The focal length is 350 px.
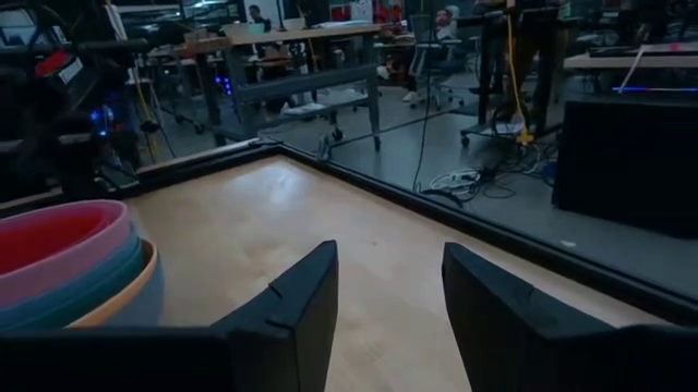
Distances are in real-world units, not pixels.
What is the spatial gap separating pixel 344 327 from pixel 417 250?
133 millimetres

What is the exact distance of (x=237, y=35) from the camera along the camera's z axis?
2.085 metres

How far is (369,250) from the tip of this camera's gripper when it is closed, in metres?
0.300

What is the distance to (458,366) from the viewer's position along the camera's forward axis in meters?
0.259

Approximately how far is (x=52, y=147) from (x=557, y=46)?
2901 mm

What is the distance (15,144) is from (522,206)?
202.3cm

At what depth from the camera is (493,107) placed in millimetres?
3077

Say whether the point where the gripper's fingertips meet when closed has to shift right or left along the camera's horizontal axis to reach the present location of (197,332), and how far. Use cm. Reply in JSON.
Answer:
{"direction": "left", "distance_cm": 2.6}

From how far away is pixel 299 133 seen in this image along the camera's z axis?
352.7cm

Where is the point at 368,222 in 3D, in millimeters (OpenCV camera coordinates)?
(21, 33, 464)

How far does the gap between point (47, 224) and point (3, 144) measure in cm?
18.6

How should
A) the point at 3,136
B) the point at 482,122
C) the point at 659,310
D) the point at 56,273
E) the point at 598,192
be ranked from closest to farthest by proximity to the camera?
1. the point at 56,273
2. the point at 659,310
3. the point at 3,136
4. the point at 598,192
5. the point at 482,122

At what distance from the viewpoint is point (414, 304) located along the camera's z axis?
321 mm

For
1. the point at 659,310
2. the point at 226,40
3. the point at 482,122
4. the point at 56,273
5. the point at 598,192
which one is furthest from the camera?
the point at 482,122

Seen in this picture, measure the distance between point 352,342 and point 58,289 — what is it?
0.210 m

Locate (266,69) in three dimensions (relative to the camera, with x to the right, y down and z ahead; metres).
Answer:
(-0.825, -1.244, 3.415)

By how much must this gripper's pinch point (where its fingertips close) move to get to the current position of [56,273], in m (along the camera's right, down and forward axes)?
(-0.202, 0.031, 0.117)

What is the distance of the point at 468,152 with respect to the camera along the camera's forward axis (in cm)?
281.7

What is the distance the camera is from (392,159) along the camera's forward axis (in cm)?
284.1

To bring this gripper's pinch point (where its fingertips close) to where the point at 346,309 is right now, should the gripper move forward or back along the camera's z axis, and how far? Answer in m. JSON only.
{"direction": "forward", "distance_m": 0.214}

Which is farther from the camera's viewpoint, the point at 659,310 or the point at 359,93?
the point at 359,93

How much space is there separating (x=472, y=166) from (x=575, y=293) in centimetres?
234.2

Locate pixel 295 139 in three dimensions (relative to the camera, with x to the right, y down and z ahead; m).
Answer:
(-0.544, -0.551, 3.396)

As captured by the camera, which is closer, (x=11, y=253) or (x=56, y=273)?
(x=56, y=273)

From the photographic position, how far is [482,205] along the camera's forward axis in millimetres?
1983

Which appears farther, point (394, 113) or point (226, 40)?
point (394, 113)

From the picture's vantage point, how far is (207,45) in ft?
7.395
